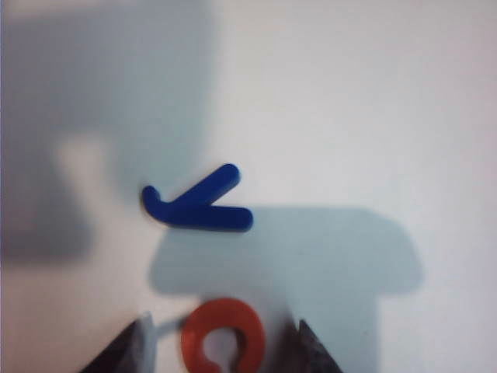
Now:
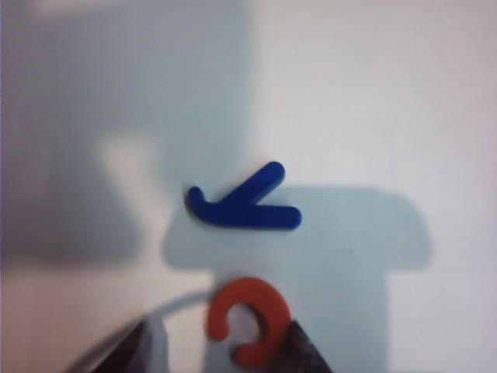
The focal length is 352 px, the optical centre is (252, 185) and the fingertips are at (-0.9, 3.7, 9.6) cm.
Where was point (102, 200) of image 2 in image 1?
[56, 199]
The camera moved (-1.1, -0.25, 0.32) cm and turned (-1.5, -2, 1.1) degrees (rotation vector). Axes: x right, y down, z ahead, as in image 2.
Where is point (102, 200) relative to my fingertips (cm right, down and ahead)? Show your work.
Same point in image 1: (56, 199)
Lens distortion: small
Without the rotation = (56, 199) rotated by (1.5, 2, -1.1) degrees = (72, 193)
Parallax in x = 72 − 102 = -30 px
Pixels from centre = 72 − 252 = -180 px
Depth = (focal length × move right − pixels from centre × move ahead) / parallax = (352 × (-1.1) − (-180) × 0.32) / (-30) = (-387.2 − (-57.6)) / (-30) = -329.6 / (-30) = 11.0 cm
Right of the camera = (x − centre x) × depth / focal length = (102 − 252) × 11.0 / 352 = -4.7 cm
Down from the camera = (y − centre y) × depth / focal length = (200 − 185) × 11.0 / 352 = 0.5 cm
From the fingertips = (right, down, depth) − fingertips = (-4.7, 0.5, 11.0) − (-0.9, 3.7, 9.6) = (-3.8, -3.2, 1.4) cm
Would closing now pinch that exact spot? no
